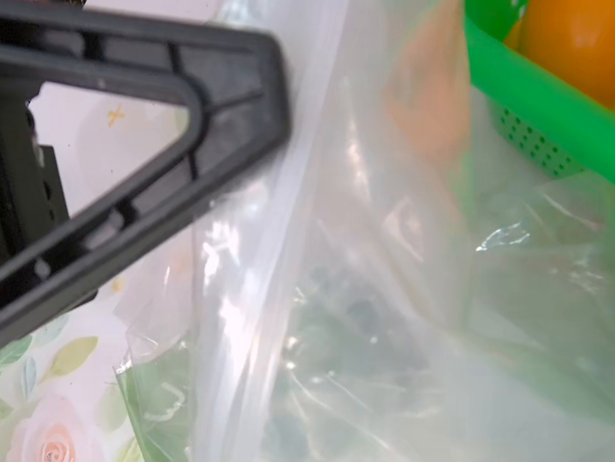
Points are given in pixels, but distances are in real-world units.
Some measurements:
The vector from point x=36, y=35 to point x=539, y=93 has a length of 17cm.
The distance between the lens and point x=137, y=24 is 7cm.
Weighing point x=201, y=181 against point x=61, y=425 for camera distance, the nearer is point x=201, y=181.
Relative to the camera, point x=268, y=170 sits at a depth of 7cm.
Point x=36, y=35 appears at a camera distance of 7cm.
